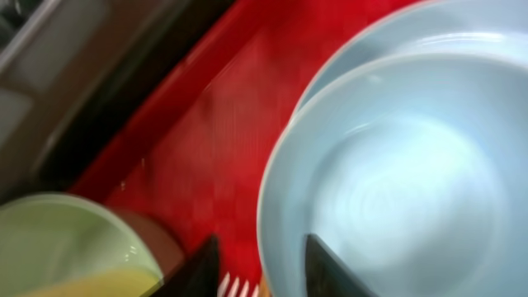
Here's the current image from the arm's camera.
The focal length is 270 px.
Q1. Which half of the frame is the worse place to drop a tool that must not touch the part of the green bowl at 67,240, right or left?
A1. left

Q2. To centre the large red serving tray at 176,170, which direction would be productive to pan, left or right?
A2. left

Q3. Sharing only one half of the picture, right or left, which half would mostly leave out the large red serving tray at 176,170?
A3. right

